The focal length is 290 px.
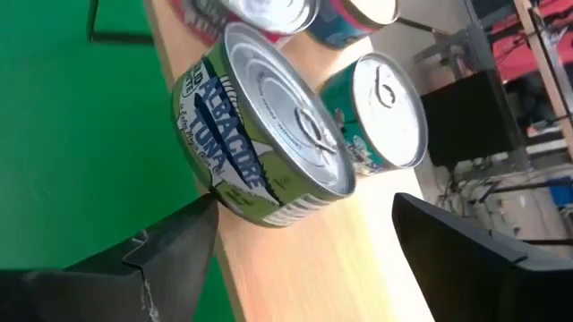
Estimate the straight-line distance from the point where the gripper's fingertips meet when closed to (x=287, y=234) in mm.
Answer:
61

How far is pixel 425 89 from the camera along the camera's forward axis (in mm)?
2607

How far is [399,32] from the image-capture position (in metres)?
2.589

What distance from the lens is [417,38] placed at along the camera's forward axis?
280.7cm

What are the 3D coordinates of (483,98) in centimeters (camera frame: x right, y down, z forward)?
(138.2, -42.1, 202.3)

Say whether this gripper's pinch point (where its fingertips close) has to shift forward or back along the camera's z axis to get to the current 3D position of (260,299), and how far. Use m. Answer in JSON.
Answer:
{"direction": "forward", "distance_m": 0.036}

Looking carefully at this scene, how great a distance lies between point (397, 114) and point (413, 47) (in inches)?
113.44

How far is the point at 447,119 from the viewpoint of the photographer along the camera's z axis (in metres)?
2.201

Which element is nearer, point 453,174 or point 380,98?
point 380,98

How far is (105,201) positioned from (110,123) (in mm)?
69

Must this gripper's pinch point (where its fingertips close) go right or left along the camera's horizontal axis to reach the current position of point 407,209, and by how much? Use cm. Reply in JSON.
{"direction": "right", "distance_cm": 3.0}

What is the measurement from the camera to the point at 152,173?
0.269 metres

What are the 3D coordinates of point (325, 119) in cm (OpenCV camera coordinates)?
(2.0, -1.9, 14.3)

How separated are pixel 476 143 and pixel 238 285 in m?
2.396

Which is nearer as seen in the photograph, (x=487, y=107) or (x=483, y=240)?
(x=483, y=240)

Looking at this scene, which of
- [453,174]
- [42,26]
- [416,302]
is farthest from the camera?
[453,174]

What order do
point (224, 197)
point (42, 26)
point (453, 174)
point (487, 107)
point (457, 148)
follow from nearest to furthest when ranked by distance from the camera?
point (224, 197), point (42, 26), point (487, 107), point (457, 148), point (453, 174)

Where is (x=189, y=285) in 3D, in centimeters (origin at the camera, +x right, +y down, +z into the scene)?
(-2.7, 3.5, 8.0)

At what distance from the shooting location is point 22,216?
208 mm

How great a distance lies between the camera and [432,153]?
90.91 inches

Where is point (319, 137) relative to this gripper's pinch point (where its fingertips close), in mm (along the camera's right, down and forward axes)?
(4, -28, 19)

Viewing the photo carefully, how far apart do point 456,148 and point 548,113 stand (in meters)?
1.148

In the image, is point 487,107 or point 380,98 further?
point 487,107

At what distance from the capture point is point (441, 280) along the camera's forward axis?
80 millimetres

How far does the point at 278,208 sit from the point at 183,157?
0.212m

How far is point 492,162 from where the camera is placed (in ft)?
7.380

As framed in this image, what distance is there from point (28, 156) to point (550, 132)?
3.223 m
